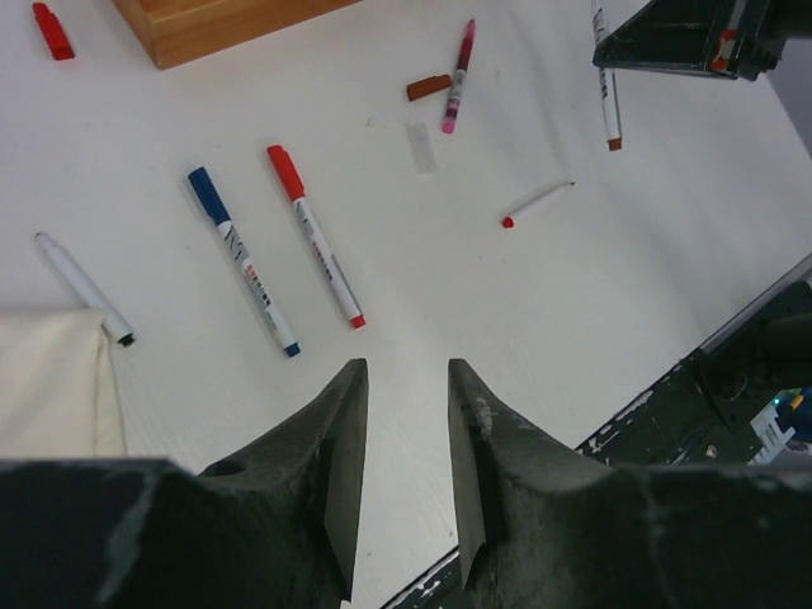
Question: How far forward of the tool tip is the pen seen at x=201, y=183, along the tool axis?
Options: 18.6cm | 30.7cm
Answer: 18.6cm

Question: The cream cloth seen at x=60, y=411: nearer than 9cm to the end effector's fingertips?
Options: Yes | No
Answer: No

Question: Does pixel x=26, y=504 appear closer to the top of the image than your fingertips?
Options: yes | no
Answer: no

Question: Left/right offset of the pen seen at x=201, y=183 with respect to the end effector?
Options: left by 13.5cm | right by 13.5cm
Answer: left by 13.5cm

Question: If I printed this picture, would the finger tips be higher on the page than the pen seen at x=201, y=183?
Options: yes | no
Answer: no

